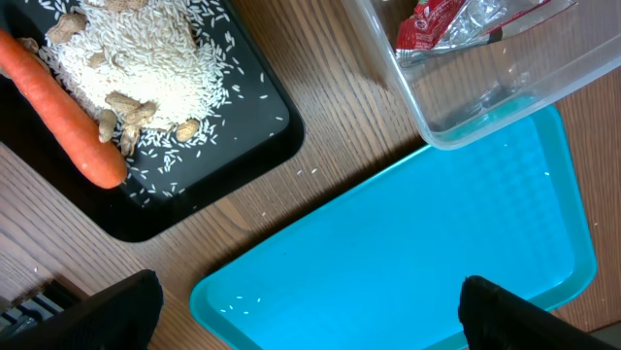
Prompt: From the tips of the fingers, how far is it to the black tray at (259, 140)? Give it in millimeters.
Response: 198 mm

Prompt: Should the TCP slide left or right to align with the carrot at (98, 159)?
Response: left

Prompt: How far is the carrot from me, looking through this camera? Give it in millimeters.
Response: 241 mm

Prompt: Quick check: fingertips to the teal tray at (347, 283), along the approach axis, how far? Give it in millimeters.
Response: 201 mm

Prompt: right shift needed to reach the teal tray at (347, 283)? (Y/N)
Response: Y

